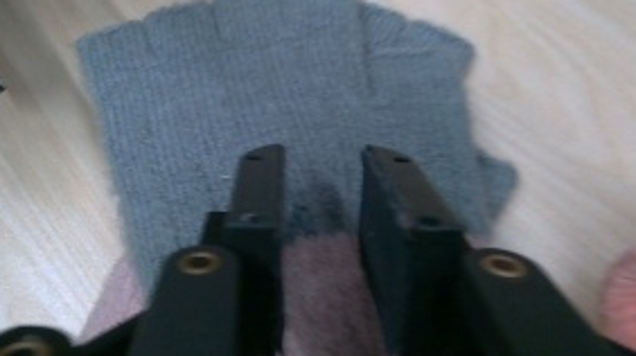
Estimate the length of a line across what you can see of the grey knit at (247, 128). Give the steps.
Physical size ≈ 11.0 cm
Opposite edges: (106, 150), (463, 96)
Size in pixels = √((463 - 106)² + (150 - 96)²) = 361 px
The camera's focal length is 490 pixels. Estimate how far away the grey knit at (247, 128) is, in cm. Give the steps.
Depth = focal length · physical size / size in pixels = 490 · 11.0 / 361 = 14.9 cm
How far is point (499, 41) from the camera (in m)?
0.171
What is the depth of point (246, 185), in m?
0.087
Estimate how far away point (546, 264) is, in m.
0.138
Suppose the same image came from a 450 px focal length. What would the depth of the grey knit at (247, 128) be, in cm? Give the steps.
Depth = focal length · physical size / size in pixels = 450 · 11.0 / 361 = 13.7 cm
